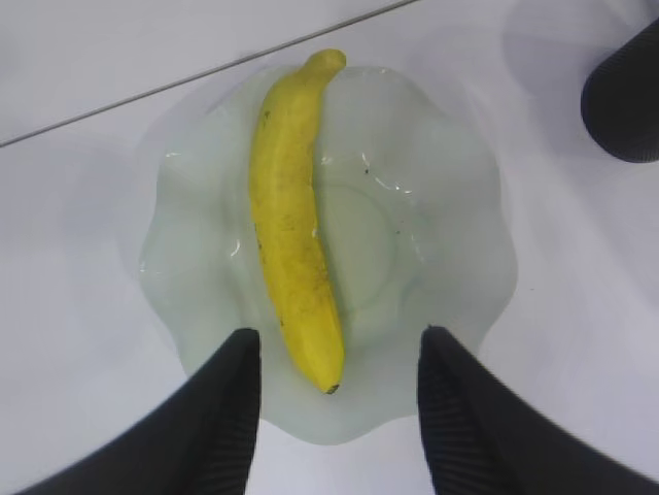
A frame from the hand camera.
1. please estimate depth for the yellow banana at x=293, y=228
The depth is 311 mm.
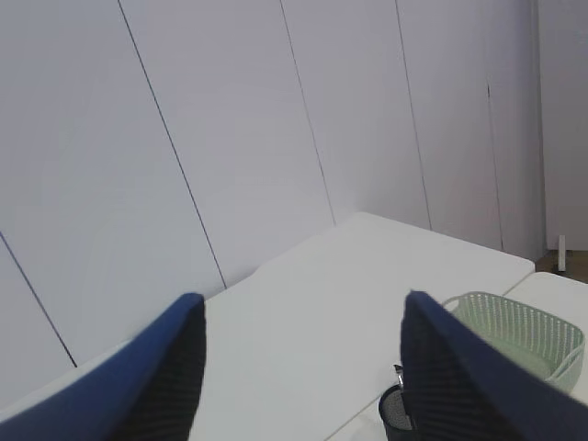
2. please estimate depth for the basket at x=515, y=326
The depth is 780 mm.
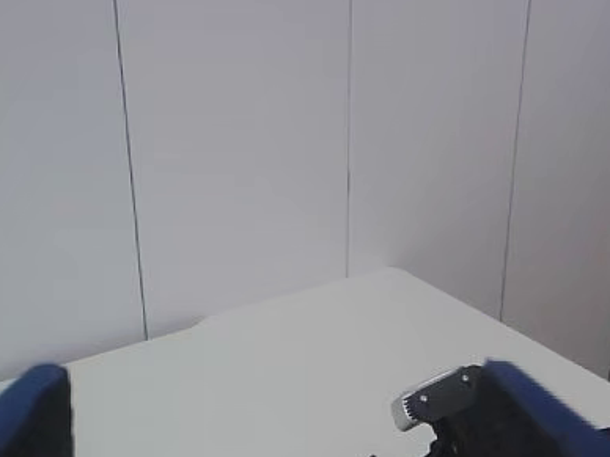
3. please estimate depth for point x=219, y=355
The depth is 1185 mm.
